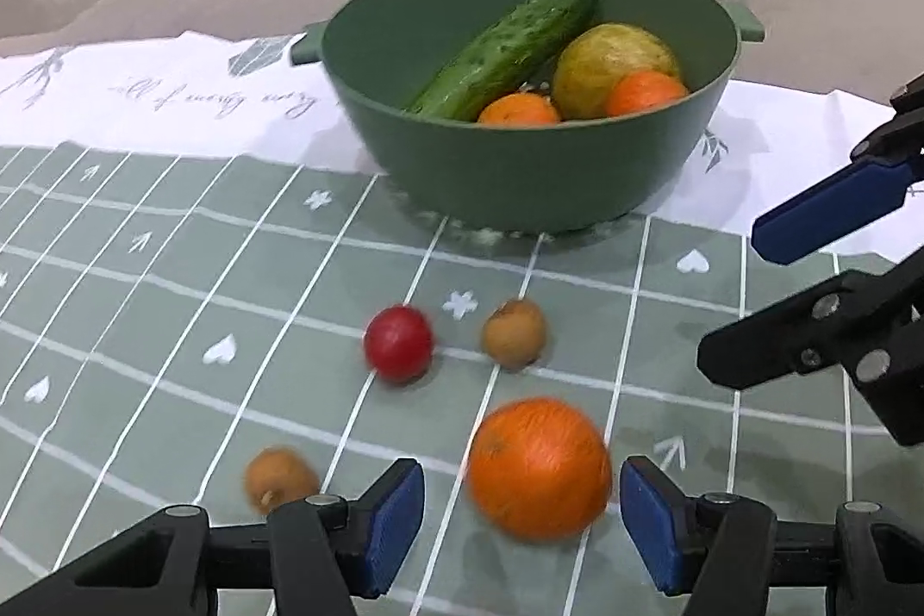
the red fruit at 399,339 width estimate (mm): 28
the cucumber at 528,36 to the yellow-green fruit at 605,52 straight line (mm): 45
